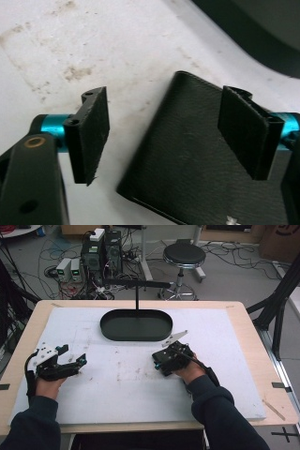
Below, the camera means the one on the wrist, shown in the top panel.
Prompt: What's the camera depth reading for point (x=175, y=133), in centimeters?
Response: 13.8 cm, roughly.

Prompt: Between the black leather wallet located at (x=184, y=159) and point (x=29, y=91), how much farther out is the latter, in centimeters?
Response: My estimate is 2.3 cm.

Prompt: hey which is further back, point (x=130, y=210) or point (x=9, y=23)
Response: My answer is point (x=9, y=23).

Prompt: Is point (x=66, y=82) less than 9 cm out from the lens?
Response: No.

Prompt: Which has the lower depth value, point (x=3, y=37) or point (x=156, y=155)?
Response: Point (x=156, y=155) is the nearer one.

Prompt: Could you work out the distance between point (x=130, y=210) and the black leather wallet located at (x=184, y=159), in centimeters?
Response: Looks like 4.9 cm.

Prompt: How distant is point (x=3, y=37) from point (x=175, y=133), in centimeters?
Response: Somewhere around 16.7 cm.

